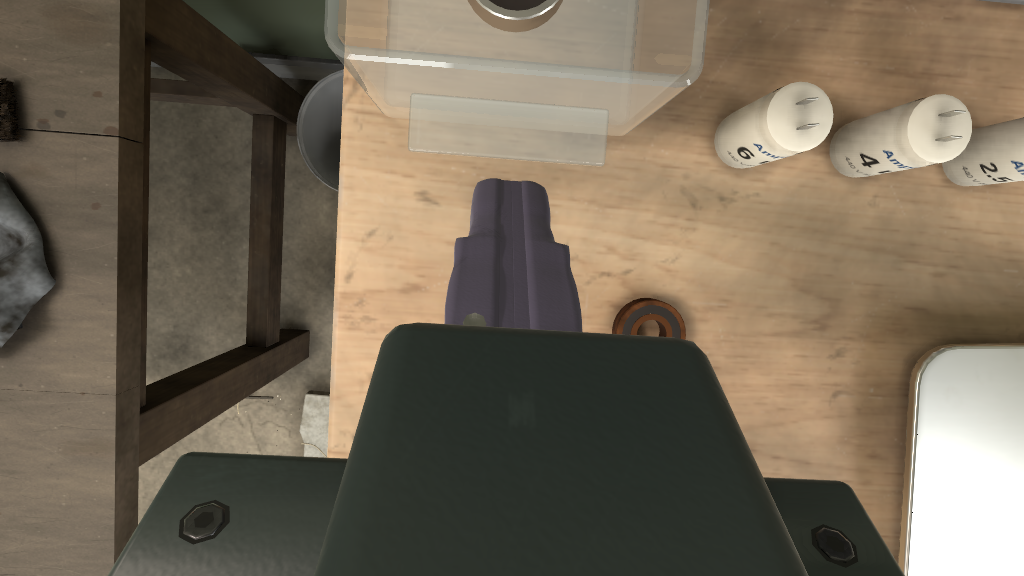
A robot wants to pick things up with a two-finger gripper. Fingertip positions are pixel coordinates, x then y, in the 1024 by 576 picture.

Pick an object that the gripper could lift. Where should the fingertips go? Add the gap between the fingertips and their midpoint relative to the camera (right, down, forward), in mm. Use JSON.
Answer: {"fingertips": [[752, 74], [789, 180]], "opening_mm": 50, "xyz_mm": [116, -72, 242]}

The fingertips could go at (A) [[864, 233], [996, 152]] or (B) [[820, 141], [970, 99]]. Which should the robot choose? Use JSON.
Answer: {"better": "B", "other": "misses"}

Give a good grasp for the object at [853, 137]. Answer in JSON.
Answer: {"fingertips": [[889, 83], [908, 192]]}

